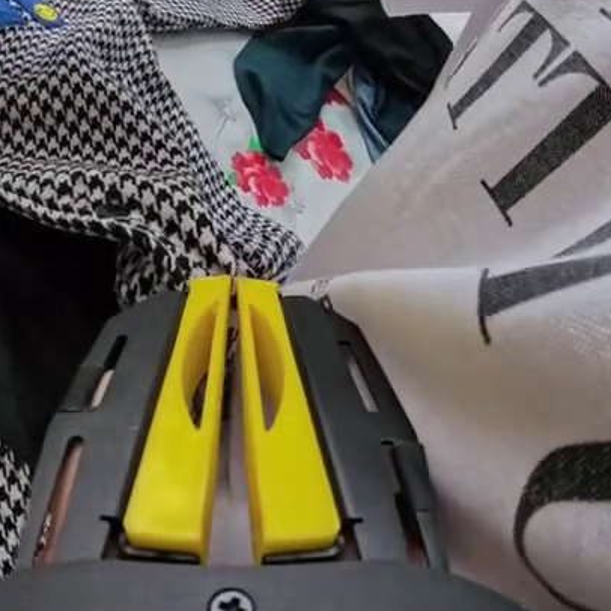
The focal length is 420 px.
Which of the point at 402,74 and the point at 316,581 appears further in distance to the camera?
the point at 402,74

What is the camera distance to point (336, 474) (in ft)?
0.242

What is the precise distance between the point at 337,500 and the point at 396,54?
80.9cm

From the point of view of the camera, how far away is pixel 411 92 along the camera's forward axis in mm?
723

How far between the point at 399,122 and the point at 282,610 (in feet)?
2.585

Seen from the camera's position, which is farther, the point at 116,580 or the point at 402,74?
the point at 402,74

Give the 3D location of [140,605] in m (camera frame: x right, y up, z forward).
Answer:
(-0.020, -0.040, 0.045)

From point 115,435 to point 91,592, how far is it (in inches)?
1.23

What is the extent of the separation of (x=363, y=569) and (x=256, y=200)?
0.455 metres

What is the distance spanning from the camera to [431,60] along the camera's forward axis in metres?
0.730

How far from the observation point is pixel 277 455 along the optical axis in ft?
0.248

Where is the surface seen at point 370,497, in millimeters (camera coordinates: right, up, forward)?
(12, -33, 70)

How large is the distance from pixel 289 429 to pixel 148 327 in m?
0.043

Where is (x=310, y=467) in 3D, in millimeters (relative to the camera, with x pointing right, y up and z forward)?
(1, -29, 74)

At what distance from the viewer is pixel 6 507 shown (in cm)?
20.5

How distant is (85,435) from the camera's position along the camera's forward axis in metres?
0.070

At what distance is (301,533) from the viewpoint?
6.4cm

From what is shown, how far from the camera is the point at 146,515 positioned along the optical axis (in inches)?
2.44

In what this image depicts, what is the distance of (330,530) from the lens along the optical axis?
0.065 meters

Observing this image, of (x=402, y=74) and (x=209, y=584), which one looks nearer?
(x=209, y=584)

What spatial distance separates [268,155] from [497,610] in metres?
0.529
